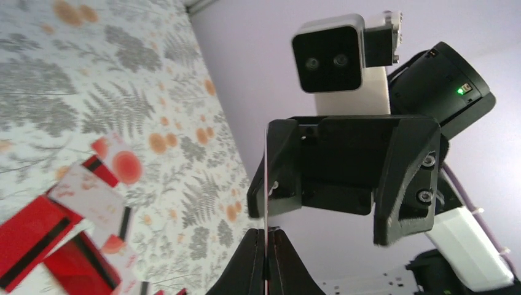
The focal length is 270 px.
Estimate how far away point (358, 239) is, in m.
0.77
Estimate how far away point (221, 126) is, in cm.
72.2
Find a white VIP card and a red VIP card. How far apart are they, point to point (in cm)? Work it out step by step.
White VIP card: at (82, 192), depth ≈ 33.9 cm
Red VIP card: at (114, 153), depth ≈ 40.1 cm
Gap across the image ≈ 4.9 cm
Depth gap = 40.1 − 33.9 = 6.2 cm
Straight-line distance = √(gap across the image² + depth gap²) = √(4.9² + 6.2²) = 7.9 cm
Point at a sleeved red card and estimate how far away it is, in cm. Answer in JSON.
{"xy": [39, 227], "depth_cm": 28.8}
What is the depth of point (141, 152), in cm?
44.9
